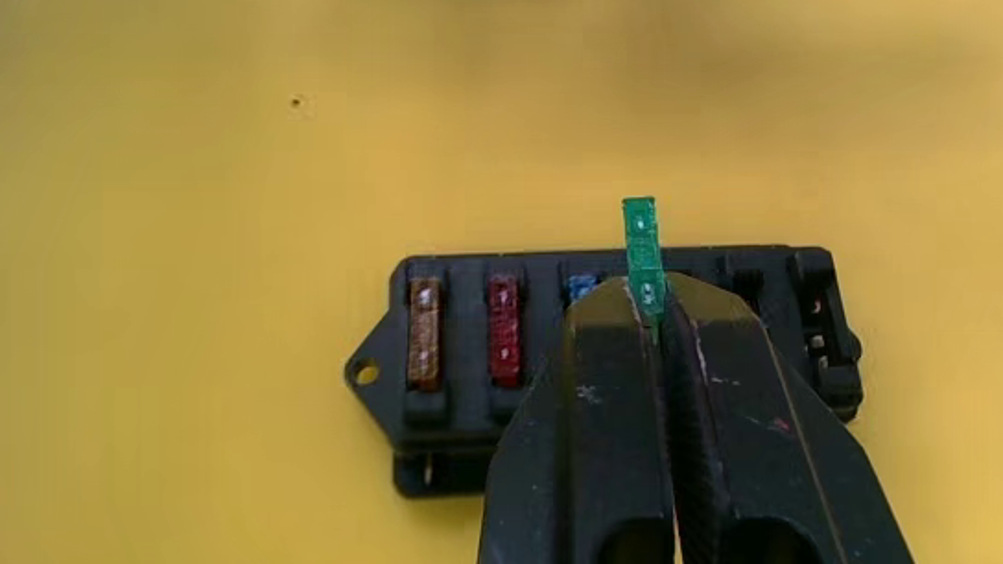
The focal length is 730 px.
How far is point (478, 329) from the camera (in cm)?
13.2
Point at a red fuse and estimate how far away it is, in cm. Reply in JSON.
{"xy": [502, 286], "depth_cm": 13.3}
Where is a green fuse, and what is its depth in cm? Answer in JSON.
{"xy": [646, 275], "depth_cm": 9.3}
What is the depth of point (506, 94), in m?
0.182
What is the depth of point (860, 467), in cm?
6.5
